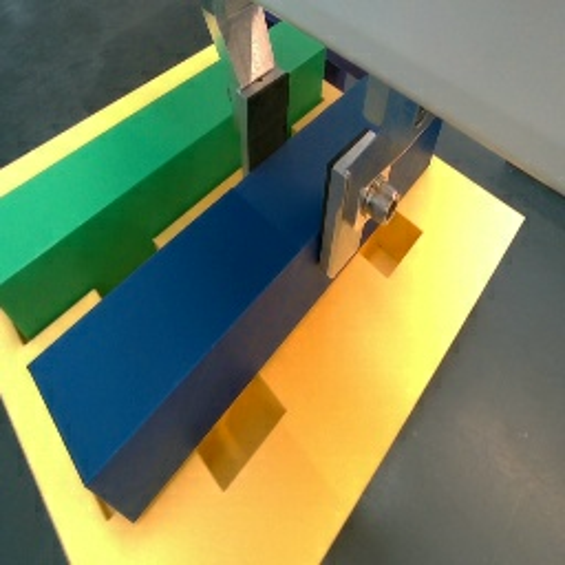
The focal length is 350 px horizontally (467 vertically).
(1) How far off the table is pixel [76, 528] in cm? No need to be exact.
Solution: 5
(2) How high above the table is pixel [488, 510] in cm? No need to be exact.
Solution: 0
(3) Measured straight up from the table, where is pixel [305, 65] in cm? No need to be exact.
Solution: 7
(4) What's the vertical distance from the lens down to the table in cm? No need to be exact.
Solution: 18
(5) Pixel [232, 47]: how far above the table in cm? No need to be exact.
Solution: 12
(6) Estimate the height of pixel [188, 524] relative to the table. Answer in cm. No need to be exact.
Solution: 5
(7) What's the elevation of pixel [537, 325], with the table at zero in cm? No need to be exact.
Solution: 0
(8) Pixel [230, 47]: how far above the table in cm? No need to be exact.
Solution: 12
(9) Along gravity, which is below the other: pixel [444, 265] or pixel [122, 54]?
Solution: pixel [122, 54]
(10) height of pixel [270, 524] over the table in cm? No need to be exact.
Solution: 5
